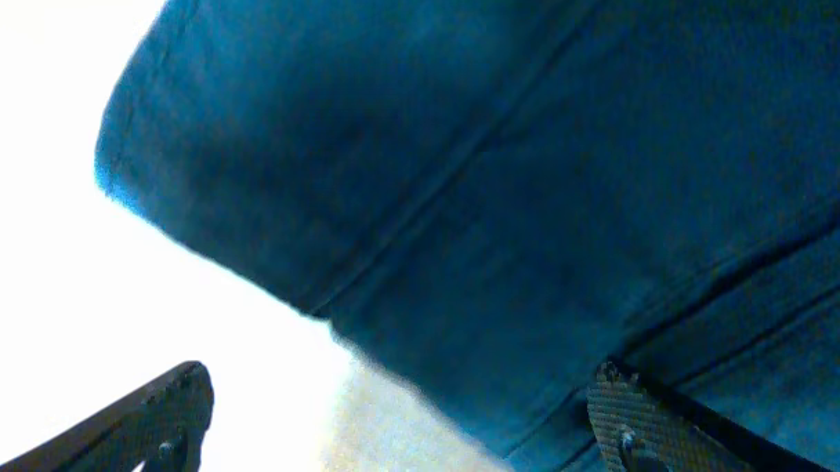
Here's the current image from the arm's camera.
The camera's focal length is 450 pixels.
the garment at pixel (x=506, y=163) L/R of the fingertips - right
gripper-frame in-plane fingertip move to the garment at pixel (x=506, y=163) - right: 2.4 cm; up: 4.0 cm
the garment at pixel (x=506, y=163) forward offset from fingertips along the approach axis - 2.5 cm
